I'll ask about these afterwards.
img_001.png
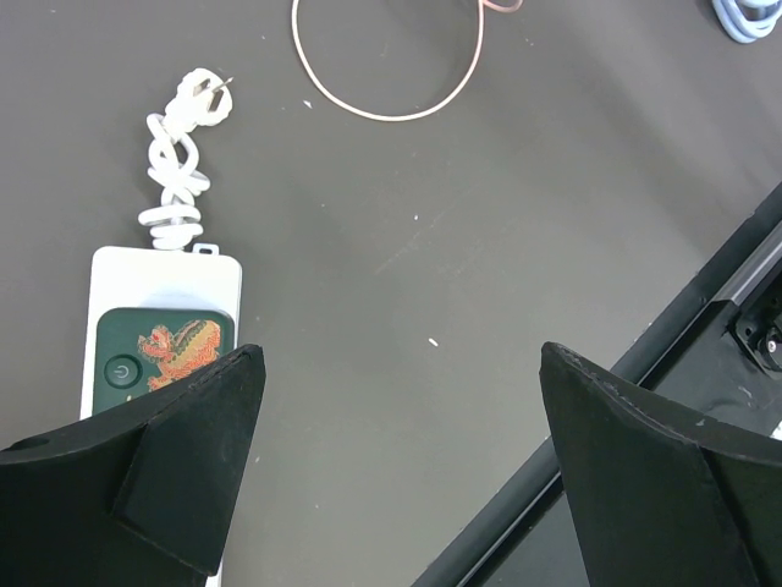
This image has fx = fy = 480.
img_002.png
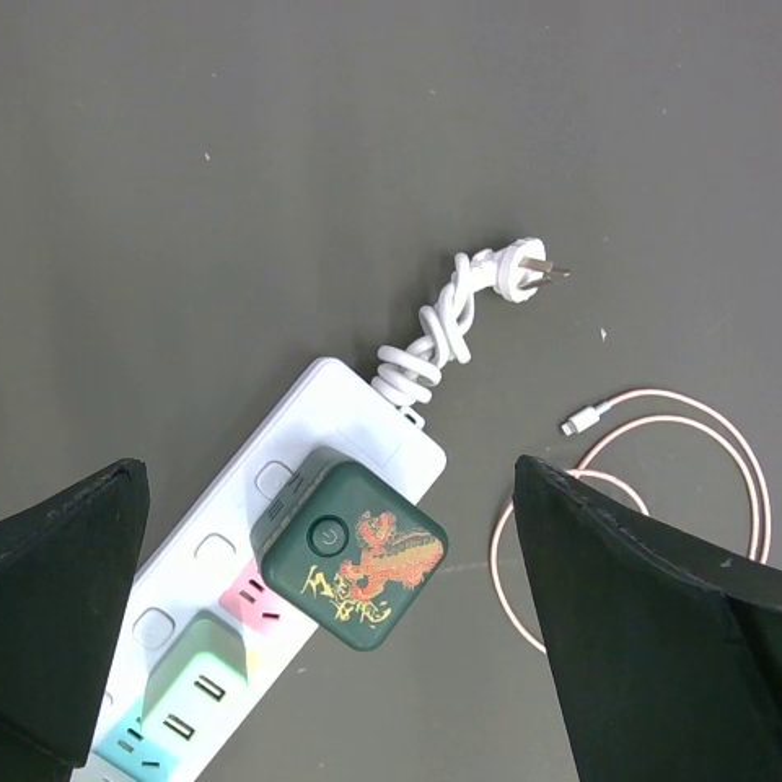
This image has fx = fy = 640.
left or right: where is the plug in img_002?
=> right
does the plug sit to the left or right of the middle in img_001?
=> left
